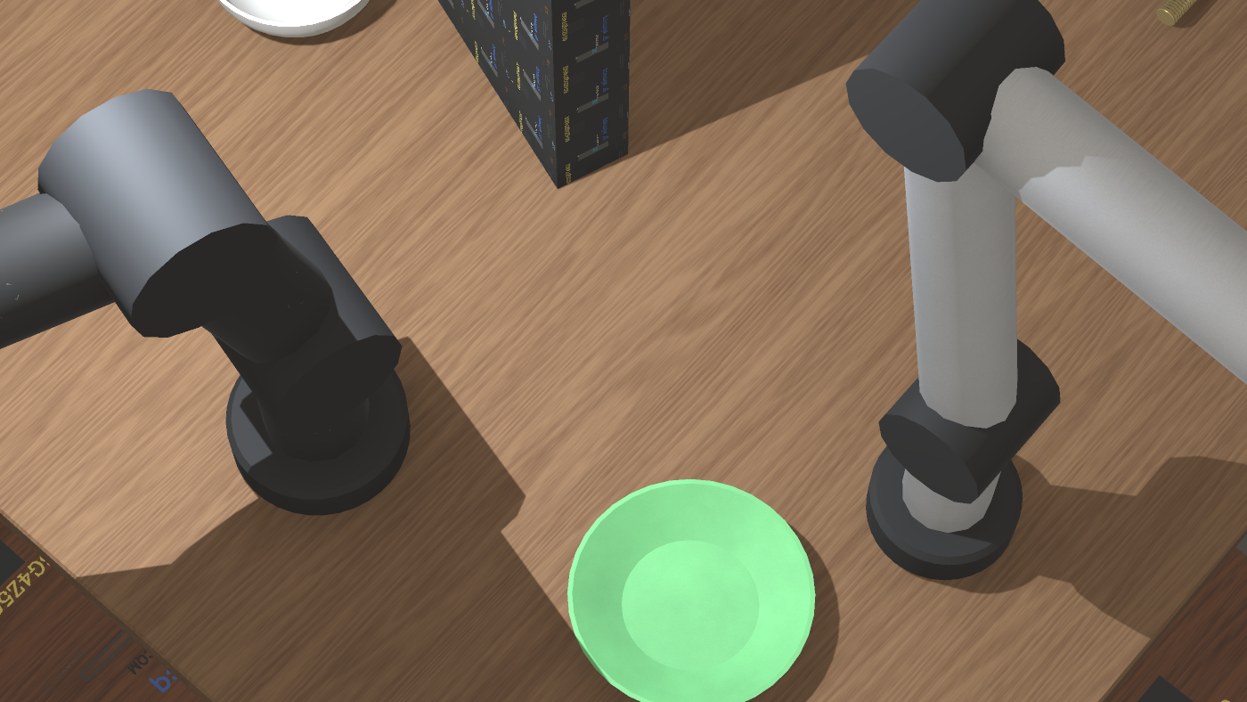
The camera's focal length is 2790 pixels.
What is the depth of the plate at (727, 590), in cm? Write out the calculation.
Real size ≈ 15.4 cm
Edge pixels: (567, 590), (814, 590)
Size in the image = 814 − 567 = 247 px
Distance from the camera = focal length × real size ÷ size in the image = 2790 × 15.4 ÷ 247 = 174.0 cm
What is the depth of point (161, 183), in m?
1.417
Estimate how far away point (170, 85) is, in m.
1.919
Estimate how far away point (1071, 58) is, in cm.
193.2
